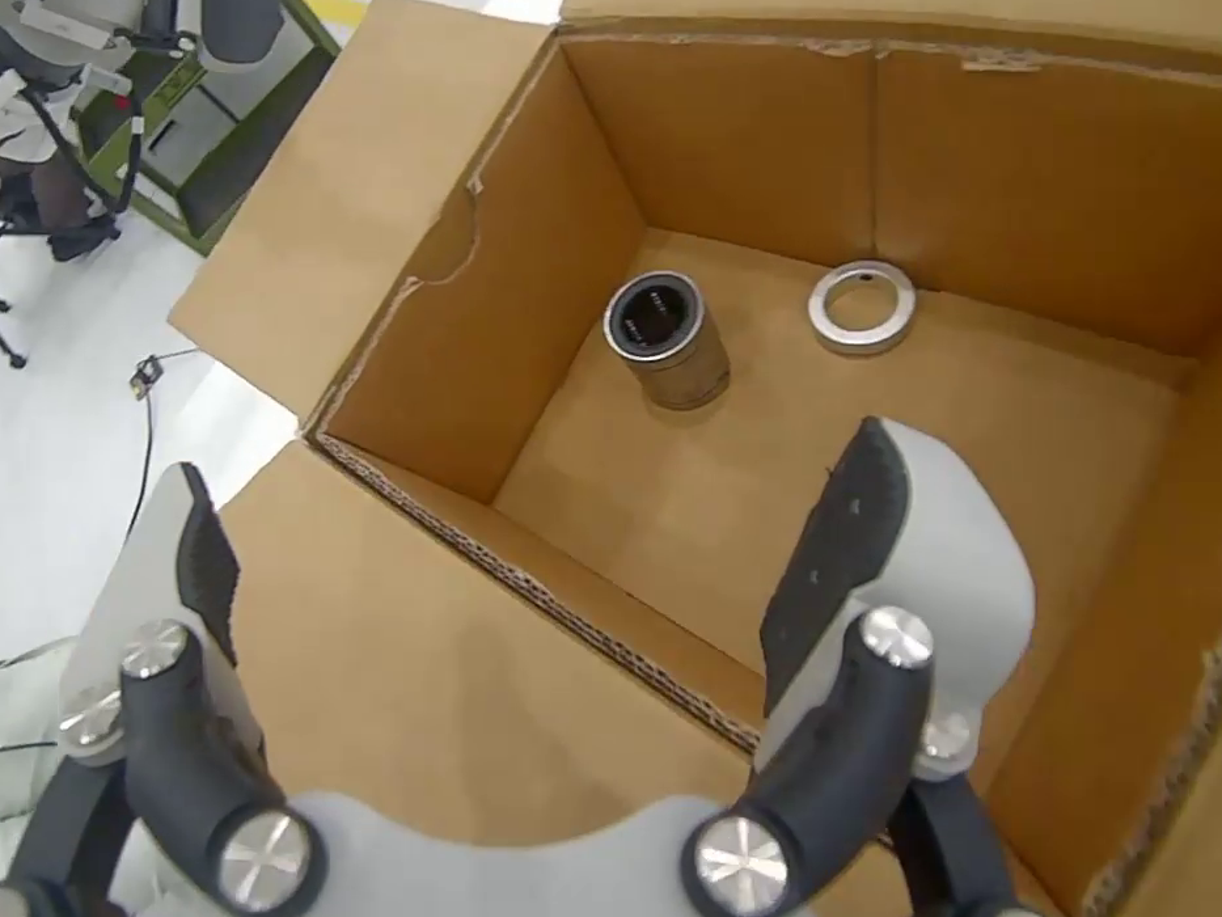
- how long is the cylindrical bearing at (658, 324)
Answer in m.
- I'd guess 0.078 meters.
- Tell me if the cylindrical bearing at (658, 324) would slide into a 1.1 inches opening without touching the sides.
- no
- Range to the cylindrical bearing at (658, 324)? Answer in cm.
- I'd estimate 33.5 centimeters.
